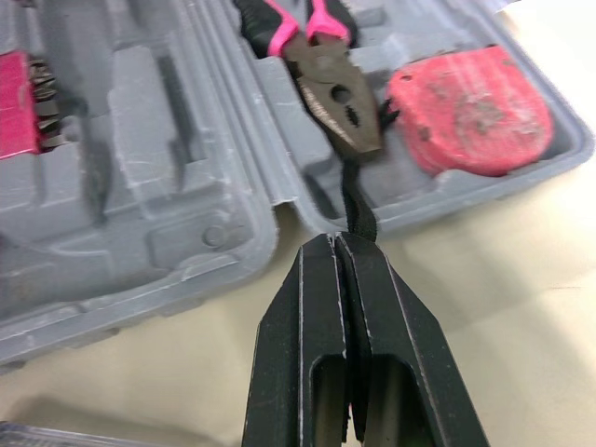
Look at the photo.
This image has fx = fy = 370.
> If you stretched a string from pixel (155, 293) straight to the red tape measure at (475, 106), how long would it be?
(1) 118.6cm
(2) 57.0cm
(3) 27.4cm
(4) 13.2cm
4
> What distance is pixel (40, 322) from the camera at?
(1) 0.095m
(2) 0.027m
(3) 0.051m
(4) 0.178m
1
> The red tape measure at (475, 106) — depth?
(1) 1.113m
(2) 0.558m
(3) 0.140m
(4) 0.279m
3
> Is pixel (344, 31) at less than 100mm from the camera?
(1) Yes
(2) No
2
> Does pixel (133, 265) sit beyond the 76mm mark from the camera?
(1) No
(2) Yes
2
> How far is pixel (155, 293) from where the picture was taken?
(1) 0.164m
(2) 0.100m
2
